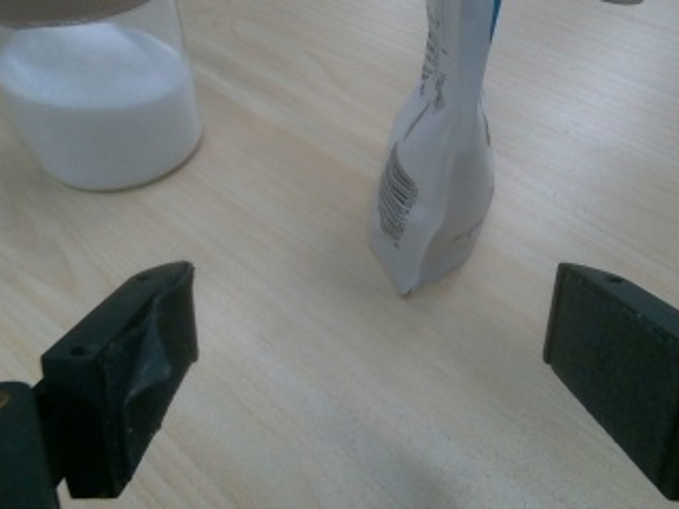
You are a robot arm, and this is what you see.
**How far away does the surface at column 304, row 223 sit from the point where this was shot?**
About 7.9 inches

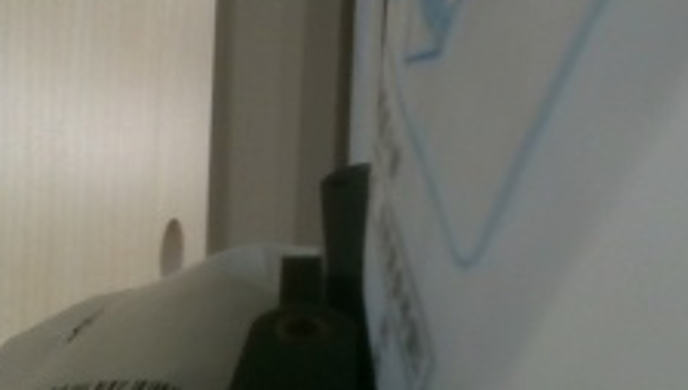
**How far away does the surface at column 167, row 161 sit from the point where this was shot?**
About 16.6 inches

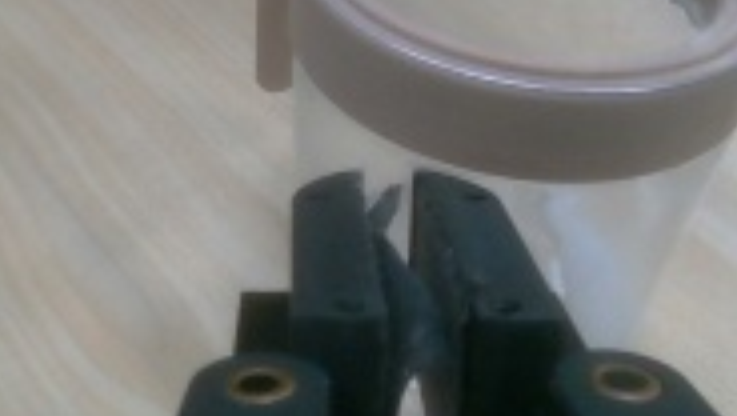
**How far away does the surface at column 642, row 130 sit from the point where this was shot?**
About 4.7 inches

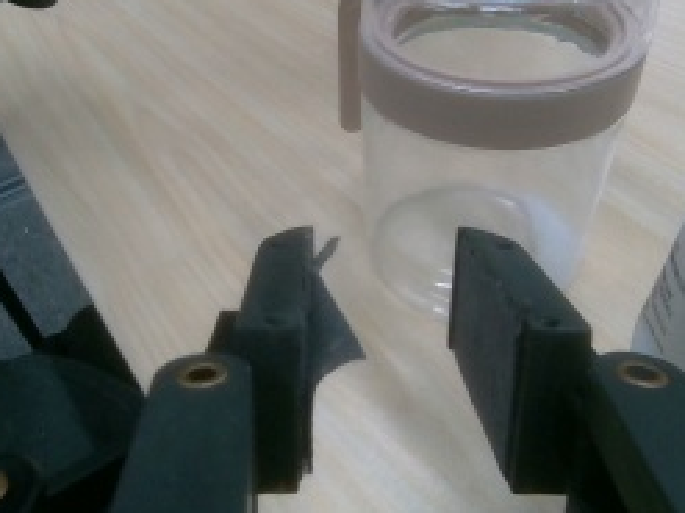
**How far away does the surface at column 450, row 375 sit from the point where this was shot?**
About 7.7 inches

